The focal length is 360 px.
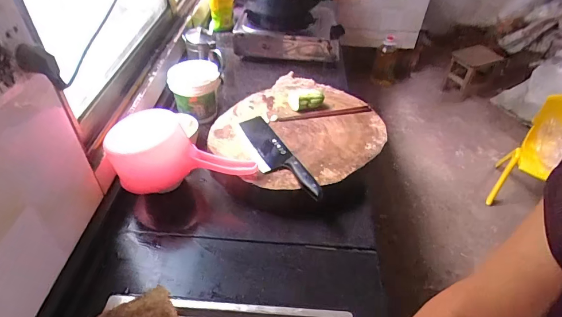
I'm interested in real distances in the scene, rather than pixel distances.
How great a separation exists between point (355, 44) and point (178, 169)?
161.9cm

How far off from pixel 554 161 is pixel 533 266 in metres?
1.394

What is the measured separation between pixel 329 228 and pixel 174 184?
1.084 feet

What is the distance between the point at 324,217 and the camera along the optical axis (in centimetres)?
75.0

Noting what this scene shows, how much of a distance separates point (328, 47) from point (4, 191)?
985mm

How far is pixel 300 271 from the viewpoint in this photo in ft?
2.205

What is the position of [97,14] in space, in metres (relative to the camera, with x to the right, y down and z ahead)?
(-0.678, -0.530, 1.316)

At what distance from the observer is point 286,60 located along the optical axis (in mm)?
1199

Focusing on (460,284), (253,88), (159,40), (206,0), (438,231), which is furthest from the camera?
(438,231)

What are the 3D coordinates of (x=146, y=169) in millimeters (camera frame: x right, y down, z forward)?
(-259, 20, 688)

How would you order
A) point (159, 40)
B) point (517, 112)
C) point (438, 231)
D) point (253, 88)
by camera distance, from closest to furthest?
1. point (159, 40)
2. point (253, 88)
3. point (438, 231)
4. point (517, 112)

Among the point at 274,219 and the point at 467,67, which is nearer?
the point at 274,219

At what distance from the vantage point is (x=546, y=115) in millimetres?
1477

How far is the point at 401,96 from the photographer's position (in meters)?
2.216

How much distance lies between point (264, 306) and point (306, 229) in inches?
7.20

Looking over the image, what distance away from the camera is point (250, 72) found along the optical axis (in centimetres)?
120.9

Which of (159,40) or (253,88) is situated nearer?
(159,40)

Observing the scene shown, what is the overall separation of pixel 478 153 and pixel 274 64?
1.350 meters

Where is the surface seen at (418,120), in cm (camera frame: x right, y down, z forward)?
(82.8, -22.9, 214.2)

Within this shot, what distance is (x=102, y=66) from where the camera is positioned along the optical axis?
123.8 centimetres

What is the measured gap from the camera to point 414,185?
5.811 feet

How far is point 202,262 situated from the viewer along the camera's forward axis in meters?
0.677

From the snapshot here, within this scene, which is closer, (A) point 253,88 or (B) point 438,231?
(A) point 253,88
